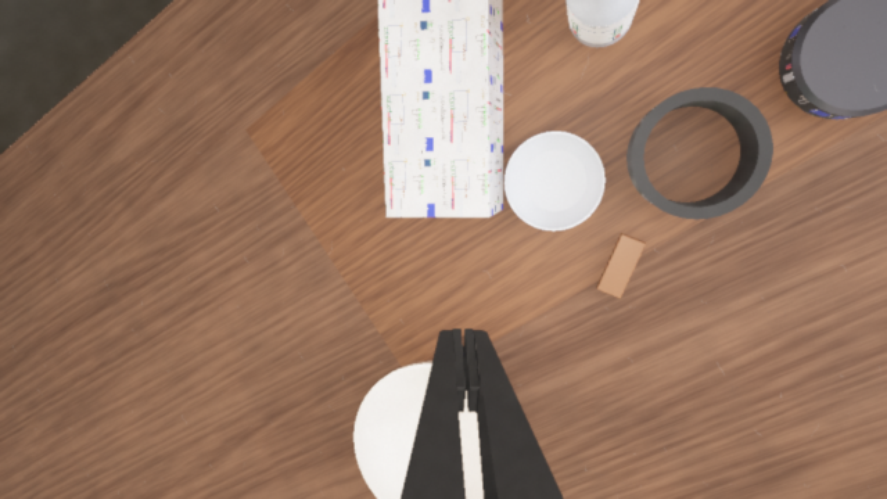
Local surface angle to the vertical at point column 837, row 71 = 90°
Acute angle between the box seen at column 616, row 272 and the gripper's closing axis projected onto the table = 70°
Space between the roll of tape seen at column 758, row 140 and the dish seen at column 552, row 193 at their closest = 1.9 centimeters
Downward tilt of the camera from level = 72°
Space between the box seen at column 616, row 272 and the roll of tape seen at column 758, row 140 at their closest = 3.0 centimeters
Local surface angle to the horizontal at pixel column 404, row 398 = 39°
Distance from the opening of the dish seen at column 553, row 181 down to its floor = 2.3 centimeters
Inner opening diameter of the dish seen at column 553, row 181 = 7.7 centimeters
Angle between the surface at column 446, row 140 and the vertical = 90°
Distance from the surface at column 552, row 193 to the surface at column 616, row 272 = 8.6 centimeters
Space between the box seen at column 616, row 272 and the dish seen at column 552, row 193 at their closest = 3.3 centimeters
